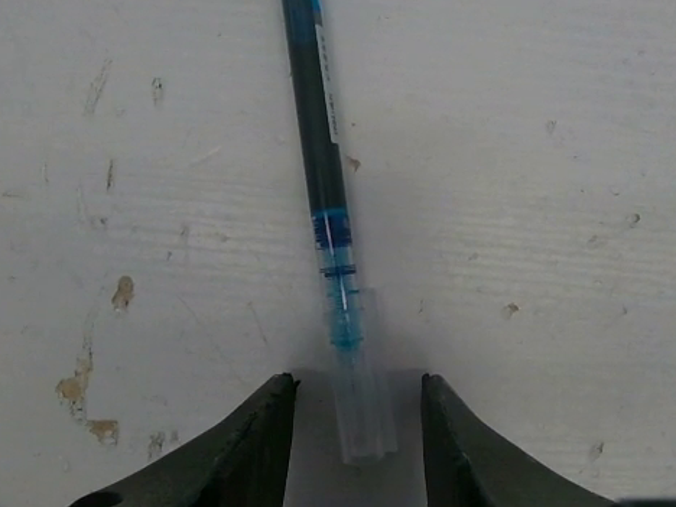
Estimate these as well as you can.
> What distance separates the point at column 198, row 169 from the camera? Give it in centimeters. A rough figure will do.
15 cm
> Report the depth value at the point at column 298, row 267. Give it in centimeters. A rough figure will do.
15 cm
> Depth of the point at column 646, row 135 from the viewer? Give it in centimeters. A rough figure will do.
14 cm
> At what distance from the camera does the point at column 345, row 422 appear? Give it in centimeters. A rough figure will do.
15 cm
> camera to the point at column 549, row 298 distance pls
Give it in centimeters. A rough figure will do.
14 cm
